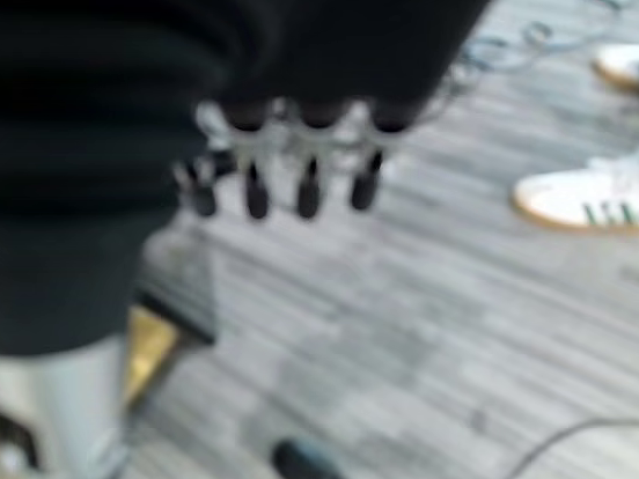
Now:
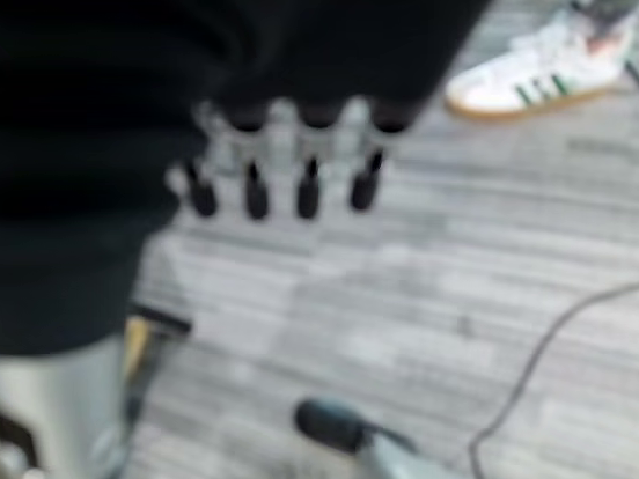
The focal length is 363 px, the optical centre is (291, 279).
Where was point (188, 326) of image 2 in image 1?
[209, 340]
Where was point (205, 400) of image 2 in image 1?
[207, 417]
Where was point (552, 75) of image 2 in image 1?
[622, 204]
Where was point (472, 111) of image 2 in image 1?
[535, 214]
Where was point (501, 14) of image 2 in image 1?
[587, 128]
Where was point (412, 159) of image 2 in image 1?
[463, 242]
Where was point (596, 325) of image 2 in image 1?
[608, 458]
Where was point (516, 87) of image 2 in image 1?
[584, 204]
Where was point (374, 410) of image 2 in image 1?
[368, 477]
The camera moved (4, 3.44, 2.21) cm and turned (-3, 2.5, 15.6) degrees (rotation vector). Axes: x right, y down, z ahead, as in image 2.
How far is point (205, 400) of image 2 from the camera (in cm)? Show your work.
Same point in image 1: (207, 417)
Lens distortion: small
With the camera's turn undone = (207, 417) rotated by (3, -2.5, -15.6) degrees = (230, 416)
Shift in x = 230 − 205 = 25 px
Pixels from centre = 230 − 291 = -61 px
Depth = (focal length × move right − pixels from centre × move ahead) / shift = (363 × 4 − (-61) × 2.21) / 25 = (1452 − (-134.81)) / 25 = 1586.81 / 25 = 63.5 cm
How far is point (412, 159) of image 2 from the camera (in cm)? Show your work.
Same point in image 1: (463, 242)
Lens distortion: small
With the camera's turn undone = (463, 242) rotated by (3, -2.5, -15.6) degrees = (427, 181)
Shift in y = 181 − 159 = 22 px
Pixels from centre = 181 − 279 = -98 px
Depth = (focal length × move down − pixels from centre × move ahead) / shift = (363 × 3.44 − (-98) × 2.21) / 22 = (1248.72 − (-216.58)) / 22 = 1465.3 / 22 = 66.6 cm
